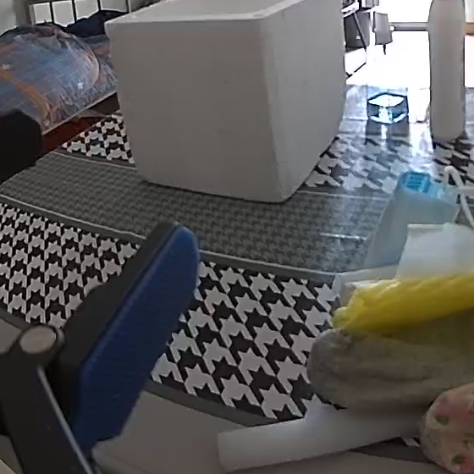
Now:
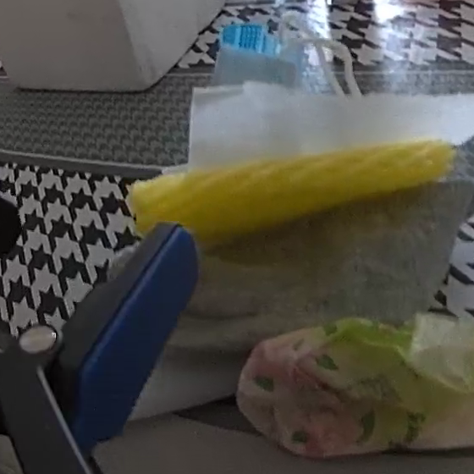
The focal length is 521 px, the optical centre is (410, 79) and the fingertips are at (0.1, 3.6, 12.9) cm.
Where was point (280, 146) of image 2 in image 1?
[460, 265]
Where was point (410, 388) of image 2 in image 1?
out of view
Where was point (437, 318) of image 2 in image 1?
out of view
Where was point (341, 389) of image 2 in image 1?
out of view
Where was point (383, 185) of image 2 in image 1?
out of view
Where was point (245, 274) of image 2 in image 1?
[417, 351]
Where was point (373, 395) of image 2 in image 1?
out of view
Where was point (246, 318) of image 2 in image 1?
[421, 380]
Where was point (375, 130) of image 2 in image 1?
out of view
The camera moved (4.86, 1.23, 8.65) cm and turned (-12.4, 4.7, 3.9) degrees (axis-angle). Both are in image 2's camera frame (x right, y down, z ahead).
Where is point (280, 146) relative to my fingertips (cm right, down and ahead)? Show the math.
Match in image 1: (460, 265)
Lens distortion: small
Without the rotation = (460, 265) rotated by (12.4, -4.7, -3.9) degrees = (424, 143)
Parallax in x = 424 - 280 = 144 px
Pixels from centre = 424 - 410 = 14 px
Depth = (focal length * move right - pixels from centre * move ahead) / parallax = (521 * 4.86 - 14 * 8.65) / 144 = (2532.06 - 121.1) / 144 = 2410.96 / 144 = 16.7 cm
Right of the camera = (x - centre x) * depth / focal length = (280 - 410) * 16.7 / 521 = -4.2 cm
Down from the camera = (y - centre y) * depth / focal length = (146 - 79) * 16.7 / 521 = 2.1 cm
From the fingertips = (right, down, depth) - fingertips = (-4.2, 2.1, 16.7) - (0.1, 3.6, 12.9) = (-4.3, -1.5, 3.8) cm
Between the fingers? no
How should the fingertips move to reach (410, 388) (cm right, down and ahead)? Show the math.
Match in image 1: out of view, so can't triangulate
Estimated depth ~ 12.4 cm
Right of the camera ~ 0.0 cm
Down from the camera ~ 8.4 cm
From the fingertips = (right, down, depth) - fingertips = (0.0, 8.4, 12.4) - (0.1, 3.6, 12.9) = (-0.1, 4.8, -0.5) cm
Between the fingers? no
